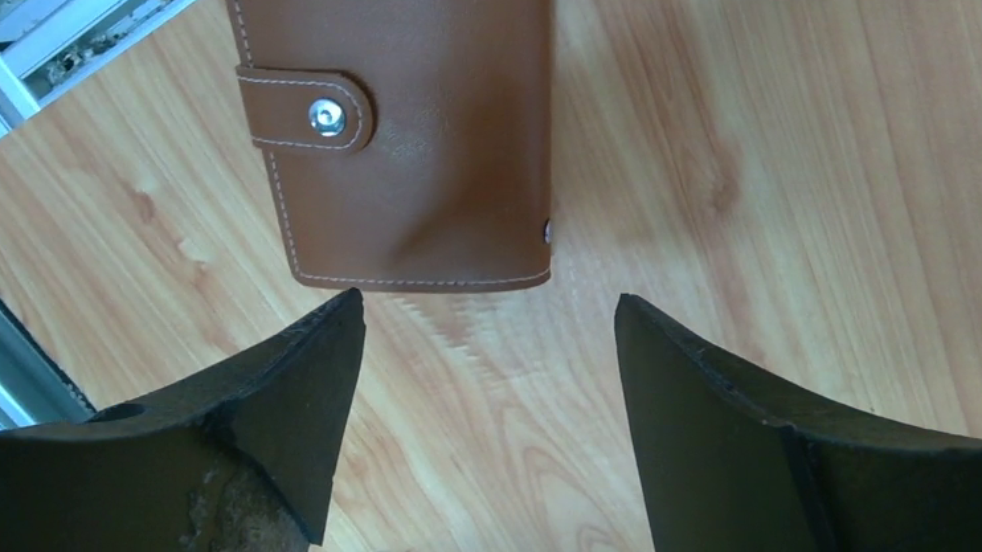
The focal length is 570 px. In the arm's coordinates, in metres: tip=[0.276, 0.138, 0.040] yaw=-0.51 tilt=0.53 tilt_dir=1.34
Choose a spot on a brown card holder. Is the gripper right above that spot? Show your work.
Brown card holder: pixel (391, 21)
Going straight down, the gripper lands at: (495, 284)
Offset right in the picture ≈ -0.027 m
Offset up in the picture ≈ 0.069 m
Picture right, in the arm's axes = (cos(yaw), sin(yaw)) = (cos(-0.51), sin(-0.51)) = (0.873, -0.488)
Picture up, in the arm's axes = (-sin(yaw), cos(yaw)) = (0.488, 0.873)
Move = offset right * picture right + offset up * picture up = -0.027 * (0.873, -0.488) + 0.069 * (0.488, 0.873) = (0.010, 0.073) m
Goal = tip + move = (0.276, 0.138) + (0.010, 0.073) = (0.286, 0.211) m
Distance to move = sqrt(0.010^2 + 0.073^2) = 0.074 m
Lined up (within 0.02 m)? 0.074 >= 0.02, so no
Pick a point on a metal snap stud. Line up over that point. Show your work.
Metal snap stud: pixel (324, 114)
Going straight down, the gripper lands at: (495, 284)
Offset right in the picture ≈ -0.044 m
Offset up in the picture ≈ 0.046 m
Picture right, in the arm's axes = (cos(yaw), sin(yaw)) = (cos(-0.51), sin(-0.51)) = (0.873, -0.488)
Picture up, in the arm's axes = (-sin(yaw), cos(yaw)) = (0.488, 0.873)
Move = offset right * picture right + offset up * picture up = -0.044 * (0.873, -0.488) + 0.046 * (0.488, 0.873) = (-0.016, 0.062) m
Goal = tip + move = (0.276, 0.138) + (-0.016, 0.062) = (0.260, 0.200) m
Distance to move = sqrt((-0.016)^2 + 0.062^2) = 0.064 m
Lined up before the move (within 0.02 m)? 0.064 >= 0.02, so no
